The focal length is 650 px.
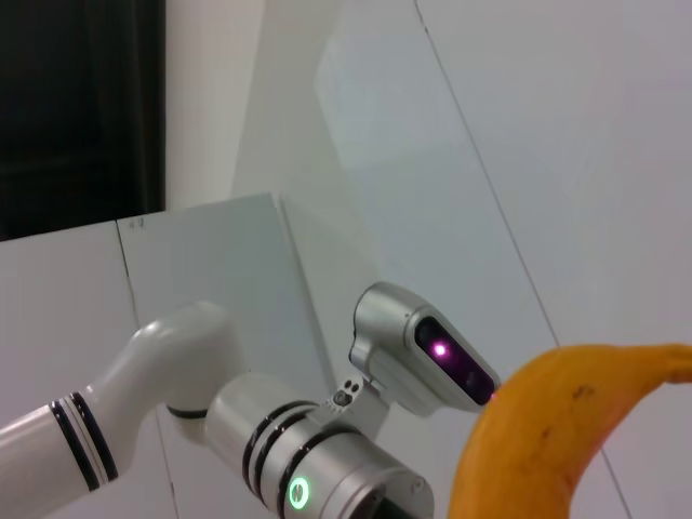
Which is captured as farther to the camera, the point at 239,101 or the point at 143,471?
the point at 239,101

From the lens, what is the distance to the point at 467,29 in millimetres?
694

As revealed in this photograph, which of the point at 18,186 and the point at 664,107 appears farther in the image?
the point at 18,186

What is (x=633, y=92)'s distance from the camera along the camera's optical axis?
0.507 metres

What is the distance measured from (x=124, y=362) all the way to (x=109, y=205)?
160.82 inches

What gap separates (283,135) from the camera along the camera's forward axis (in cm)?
139.2

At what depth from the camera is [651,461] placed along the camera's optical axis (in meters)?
0.562

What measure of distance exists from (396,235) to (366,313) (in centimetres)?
57.4

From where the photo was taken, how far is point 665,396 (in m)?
0.534

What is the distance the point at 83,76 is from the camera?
10.863 ft

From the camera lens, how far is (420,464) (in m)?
1.024

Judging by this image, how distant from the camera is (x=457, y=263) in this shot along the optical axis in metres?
0.804

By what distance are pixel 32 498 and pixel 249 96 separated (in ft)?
4.393

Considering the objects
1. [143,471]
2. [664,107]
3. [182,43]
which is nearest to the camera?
[664,107]

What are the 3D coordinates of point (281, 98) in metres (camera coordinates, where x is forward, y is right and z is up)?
(1.361, -0.149, 0.339)

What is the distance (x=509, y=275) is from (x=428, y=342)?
0.354 m

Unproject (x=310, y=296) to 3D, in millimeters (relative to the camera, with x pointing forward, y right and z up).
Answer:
(1460, -95, -78)

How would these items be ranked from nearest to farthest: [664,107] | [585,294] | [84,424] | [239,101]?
[84,424] → [664,107] → [585,294] → [239,101]

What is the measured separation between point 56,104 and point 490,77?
3.359 m

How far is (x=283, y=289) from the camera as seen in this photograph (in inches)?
58.86

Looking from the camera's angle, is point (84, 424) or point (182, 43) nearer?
point (84, 424)

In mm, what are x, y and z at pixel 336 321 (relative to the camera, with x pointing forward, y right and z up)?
(1301, -33, -119)

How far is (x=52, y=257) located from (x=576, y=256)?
1.255m
